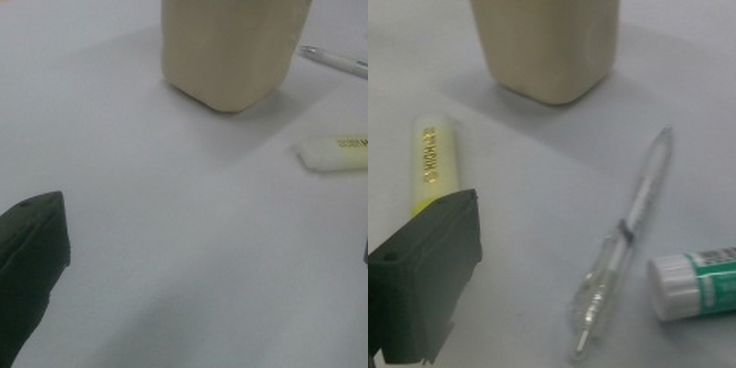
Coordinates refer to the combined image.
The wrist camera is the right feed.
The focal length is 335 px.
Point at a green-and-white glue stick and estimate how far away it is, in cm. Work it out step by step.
Pixel: (713, 285)
Opposite edges: (709, 250), (719, 312)
Size in the image = sqrt((719 - 709)^2 + (312 - 250)^2) = 63 px
Actual size: about 2.4 cm
Distance = focal length * actual size / size in the image = 335 * 2.4 / 63 = 12.8 cm
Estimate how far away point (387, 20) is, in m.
0.342
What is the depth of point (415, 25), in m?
0.333
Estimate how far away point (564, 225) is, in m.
0.173
